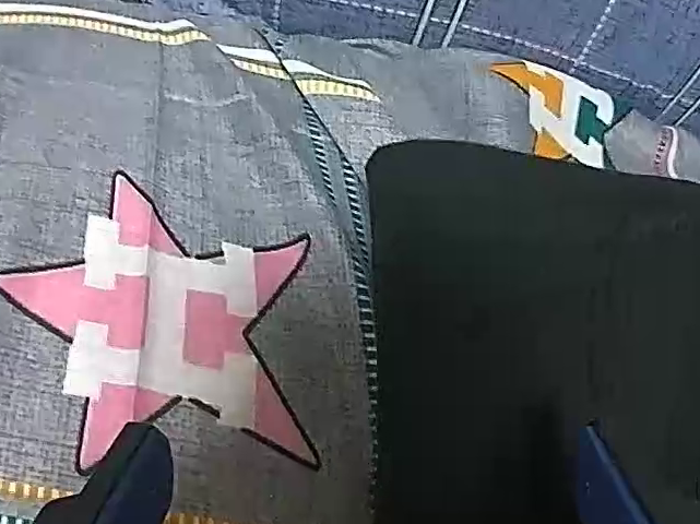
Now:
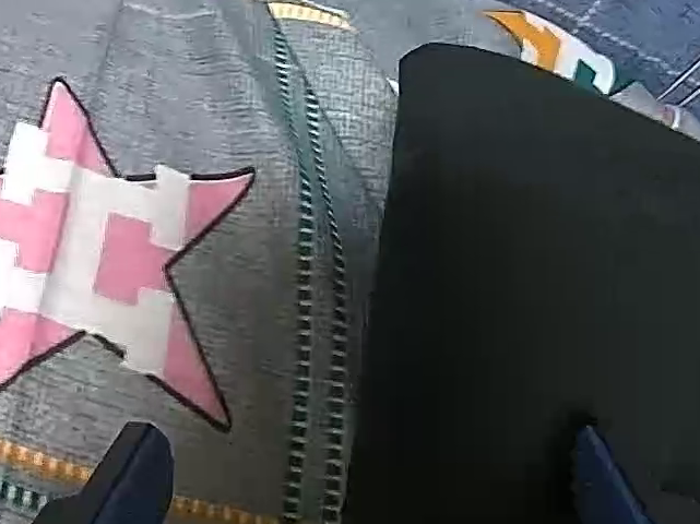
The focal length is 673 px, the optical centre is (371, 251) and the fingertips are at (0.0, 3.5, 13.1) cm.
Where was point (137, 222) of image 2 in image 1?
[212, 295]
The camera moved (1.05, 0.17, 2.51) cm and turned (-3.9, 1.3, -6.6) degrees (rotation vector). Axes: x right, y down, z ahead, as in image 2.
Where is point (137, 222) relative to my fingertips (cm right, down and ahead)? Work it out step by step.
In image 1: (212, 295)
Lens distortion: too large to triangulate
Estimated depth: about 17.8 cm
Right of the camera: about -6.5 cm
Down from the camera: about -0.8 cm
Offset = (right, down, depth) - fingertips = (-6.5, -0.8, 17.8) - (0.0, 3.5, 13.1) = (-6.5, -4.3, 4.7) cm
Between the fingers? no
